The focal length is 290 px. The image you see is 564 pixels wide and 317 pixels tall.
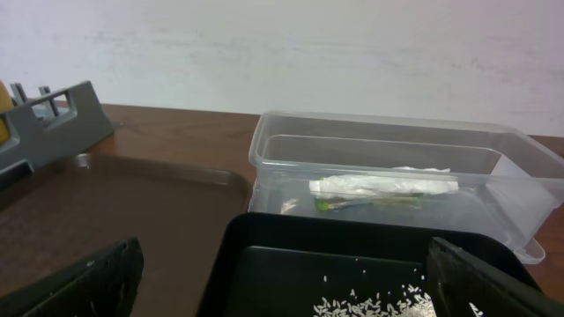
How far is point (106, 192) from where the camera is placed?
374mm

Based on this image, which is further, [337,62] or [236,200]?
[337,62]

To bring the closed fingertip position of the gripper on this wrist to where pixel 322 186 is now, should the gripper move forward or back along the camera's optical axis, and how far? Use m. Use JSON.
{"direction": "forward", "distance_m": 0.186}

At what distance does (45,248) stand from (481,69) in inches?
27.96

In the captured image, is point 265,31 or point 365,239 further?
point 265,31

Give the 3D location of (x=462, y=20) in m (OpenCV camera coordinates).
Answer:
(0.318, -0.238, 0.492)

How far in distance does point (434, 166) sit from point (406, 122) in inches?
2.91

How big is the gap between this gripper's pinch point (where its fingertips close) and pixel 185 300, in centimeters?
19.9

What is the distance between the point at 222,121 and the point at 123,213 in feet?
0.953

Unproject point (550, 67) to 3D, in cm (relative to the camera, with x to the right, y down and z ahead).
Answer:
(49.2, -16.3, 51.5)

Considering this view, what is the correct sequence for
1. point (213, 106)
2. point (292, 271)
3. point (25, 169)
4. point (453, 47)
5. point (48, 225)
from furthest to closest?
point (213, 106) → point (453, 47) → point (25, 169) → point (48, 225) → point (292, 271)

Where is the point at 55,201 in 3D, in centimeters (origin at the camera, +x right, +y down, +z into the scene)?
(-28.0, 5.5, 35.4)

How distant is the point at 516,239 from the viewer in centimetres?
31.5

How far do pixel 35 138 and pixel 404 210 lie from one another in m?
0.490

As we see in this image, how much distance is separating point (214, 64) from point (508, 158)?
50.6 cm

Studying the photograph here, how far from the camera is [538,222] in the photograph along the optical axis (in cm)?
29.1

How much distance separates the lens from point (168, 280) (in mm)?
267

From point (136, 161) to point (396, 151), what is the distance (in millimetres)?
369

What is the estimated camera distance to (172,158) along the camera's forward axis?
0.456 m

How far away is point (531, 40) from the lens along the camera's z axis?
496 mm

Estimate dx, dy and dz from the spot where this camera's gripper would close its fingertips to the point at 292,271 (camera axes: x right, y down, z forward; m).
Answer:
(0.013, 0.078, 0.187)

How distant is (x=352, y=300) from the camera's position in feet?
0.844

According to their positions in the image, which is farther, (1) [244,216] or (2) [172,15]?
(2) [172,15]

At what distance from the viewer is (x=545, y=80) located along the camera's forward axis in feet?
1.728

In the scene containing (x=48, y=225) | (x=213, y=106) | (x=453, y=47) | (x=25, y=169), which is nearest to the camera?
(x=48, y=225)

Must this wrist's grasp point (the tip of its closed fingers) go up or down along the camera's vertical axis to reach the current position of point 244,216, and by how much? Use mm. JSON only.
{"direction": "down", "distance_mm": 25}

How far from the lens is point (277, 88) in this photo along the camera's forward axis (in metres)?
0.585
